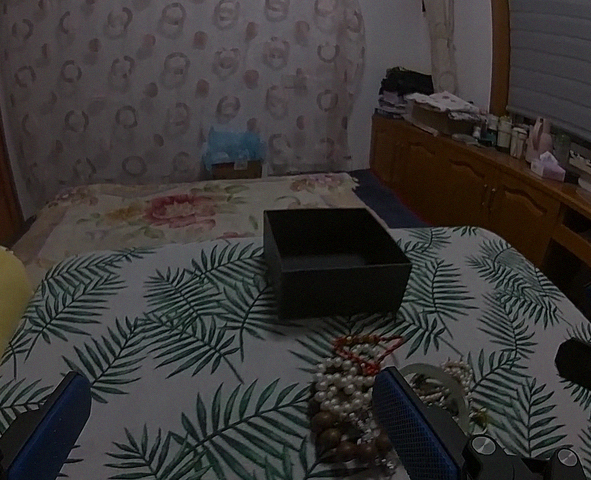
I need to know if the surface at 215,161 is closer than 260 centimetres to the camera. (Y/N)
Y
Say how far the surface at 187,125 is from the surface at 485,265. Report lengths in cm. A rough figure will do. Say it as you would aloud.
one hundred ninety-six centimetres
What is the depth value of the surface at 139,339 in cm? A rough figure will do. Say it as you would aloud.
twenty-eight centimetres
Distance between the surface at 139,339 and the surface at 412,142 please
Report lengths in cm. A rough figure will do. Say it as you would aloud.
two hundred two centimetres
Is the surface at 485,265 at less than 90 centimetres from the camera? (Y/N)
Y
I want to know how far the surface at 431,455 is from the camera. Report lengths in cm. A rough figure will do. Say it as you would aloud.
seven centimetres
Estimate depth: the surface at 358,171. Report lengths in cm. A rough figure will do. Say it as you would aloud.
one hundred seventy-one centimetres
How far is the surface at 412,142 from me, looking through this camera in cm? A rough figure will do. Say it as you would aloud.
one hundred ninety-nine centimetres
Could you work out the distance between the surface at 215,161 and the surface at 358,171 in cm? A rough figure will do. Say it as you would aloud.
eighty-five centimetres
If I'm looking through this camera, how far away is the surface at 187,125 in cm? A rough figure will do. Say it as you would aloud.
two hundred one centimetres
